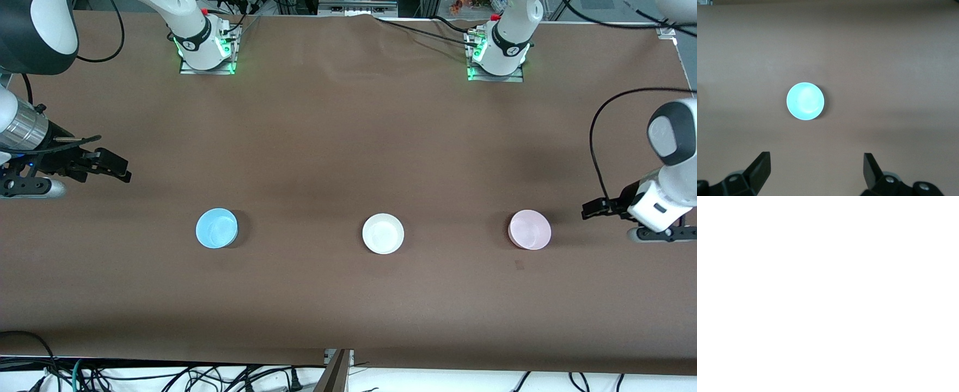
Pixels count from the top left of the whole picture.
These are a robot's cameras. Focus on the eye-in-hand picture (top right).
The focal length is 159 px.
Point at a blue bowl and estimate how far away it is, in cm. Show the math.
Location: (805, 101)
Endpoints: (786, 101), (824, 101)
Apparent size = 824 - 786 = 38 px
Actual size: about 12.4 cm
Distance from the camera = focal length * actual size / apparent size = 159 * 12.4 / 38 = 51.9 cm
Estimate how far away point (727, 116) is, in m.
0.570
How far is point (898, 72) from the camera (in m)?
0.512
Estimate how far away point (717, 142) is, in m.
0.581
